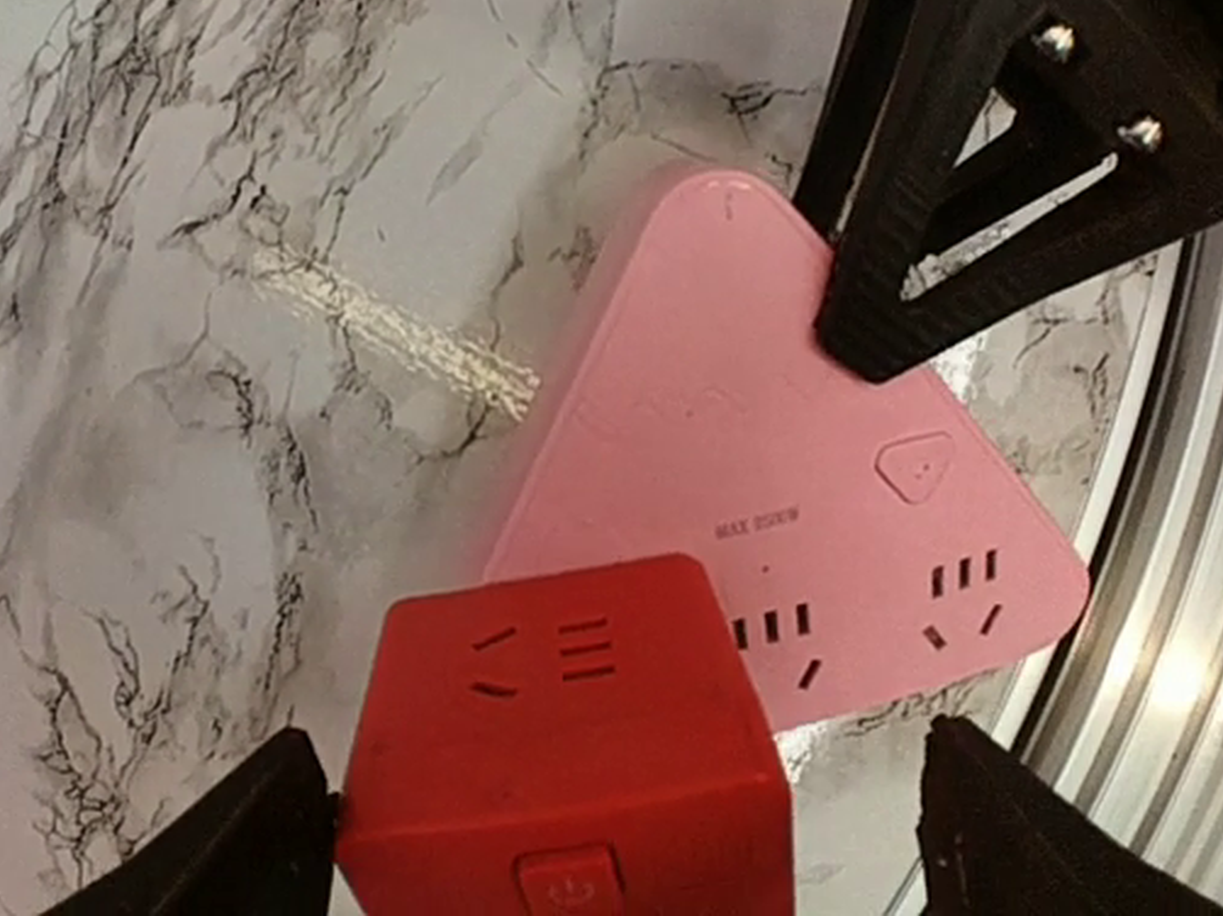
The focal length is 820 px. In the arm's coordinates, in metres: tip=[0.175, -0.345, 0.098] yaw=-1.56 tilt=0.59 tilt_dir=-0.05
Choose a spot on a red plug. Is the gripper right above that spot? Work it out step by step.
Red plug: at (566, 756)
Spot straight below the gripper: (624, 776)
Gap right in the picture ≈ -0.007 m
Gap up in the picture ≈ 0.001 m
Picture right, in the arm's axes = (cos(yaw), sin(yaw)) = (cos(-1.56), sin(-1.56)) = (0.011, -1.000)
Picture up, in the arm's axes = (-sin(yaw), cos(yaw)) = (1.000, 0.011)
Move = gap right * picture right + gap up * picture up = -0.007 * (0.011, -1.000) + 0.001 * (1.000, 0.011) = (0.001, 0.007) m
Target = tip + move = (0.175, -0.345) + (0.001, 0.007) = (0.176, -0.338) m
Length of the move = sqrt(0.001^2 + 0.007^2) = 0.007 m
Lined up (within 0.02 m)? 0.007 < 0.02, so yes
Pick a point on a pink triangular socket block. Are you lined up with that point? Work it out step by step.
Pink triangular socket block: at (885, 563)
Spot straight below the gripper: (624, 776)
Gap right in the picture ≈ 0.053 m
Gap up in the picture ≈ 0.018 m
Picture right, in the arm's axes = (cos(yaw), sin(yaw)) = (cos(-1.56), sin(-1.56)) = (0.011, -1.000)
Picture up, in the arm's axes = (-sin(yaw), cos(yaw)) = (1.000, 0.011)
Move = gap right * picture right + gap up * picture up = 0.053 * (0.011, -1.000) + 0.018 * (1.000, 0.011) = (0.019, -0.053) m
Target = tip + move = (0.175, -0.345) + (0.019, -0.053) = (0.194, -0.398) m
Length of the move = sqrt(0.019^2 + (-0.053)^2) = 0.056 m
Lined up (within 0.02 m)? 0.056 >= 0.02, so no
